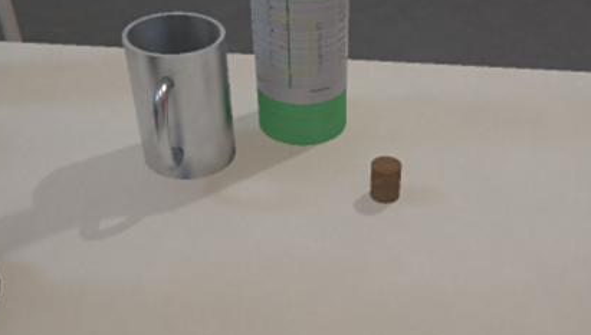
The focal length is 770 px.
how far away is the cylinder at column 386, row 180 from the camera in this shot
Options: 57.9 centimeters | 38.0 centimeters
57.9 centimeters
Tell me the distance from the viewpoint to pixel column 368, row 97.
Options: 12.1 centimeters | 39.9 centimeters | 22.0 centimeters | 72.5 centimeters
72.5 centimeters
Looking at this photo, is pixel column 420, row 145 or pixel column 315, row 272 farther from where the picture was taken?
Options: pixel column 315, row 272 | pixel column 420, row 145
pixel column 420, row 145
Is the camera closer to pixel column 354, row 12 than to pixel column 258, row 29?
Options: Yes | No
No
